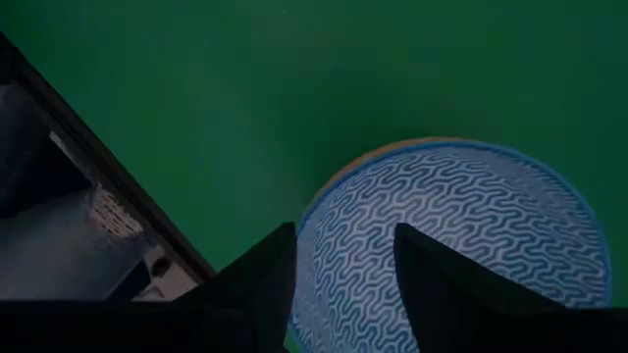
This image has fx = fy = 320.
[request] Give me the side offset to the light blue patterned bowl near column 461, row 235, measured from the fingertips.
1: left by 4 cm
2: right by 4 cm
[reply] 2
[request] Depth estimate for the light blue patterned bowl near column 461, row 235, please.
1: 48 cm
2: 11 cm
3: 23 cm
[reply] 2
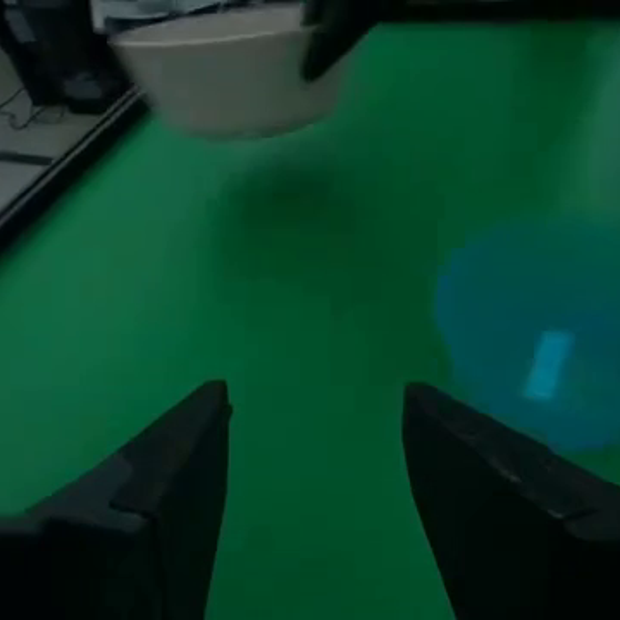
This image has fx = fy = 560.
[request] Give me the side offset to the translucent blue bowl near column 582, row 343, measured from the fingertips.
1: left by 15 cm
2: right by 15 cm
[reply] 2
[request] Depth estimate for the translucent blue bowl near column 582, row 343, please.
1: 44 cm
2: 105 cm
3: 68 cm
4: 29 cm
[reply] 4
